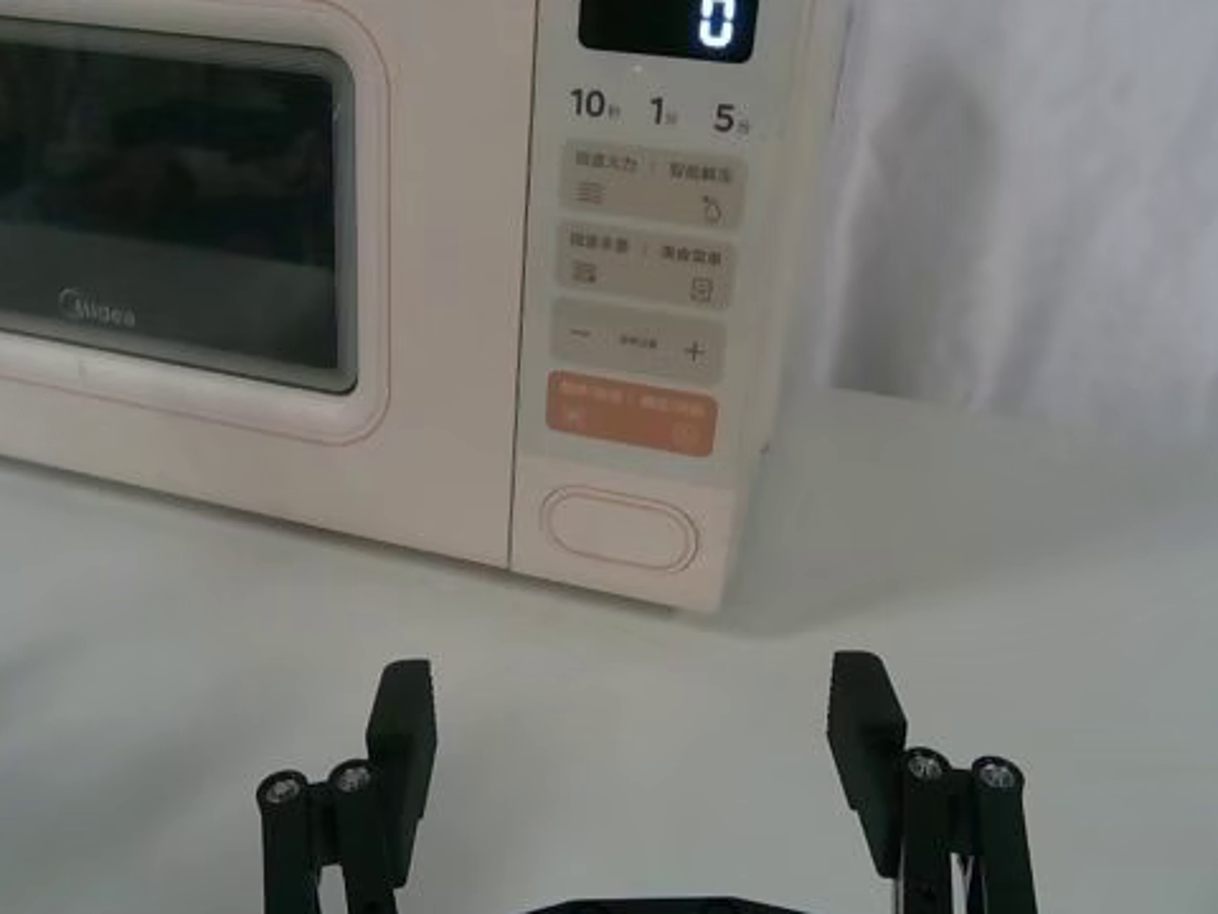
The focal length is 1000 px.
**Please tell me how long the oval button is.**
It's about 5.6 cm long.

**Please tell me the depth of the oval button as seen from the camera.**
Somewhere near 35.5 cm.

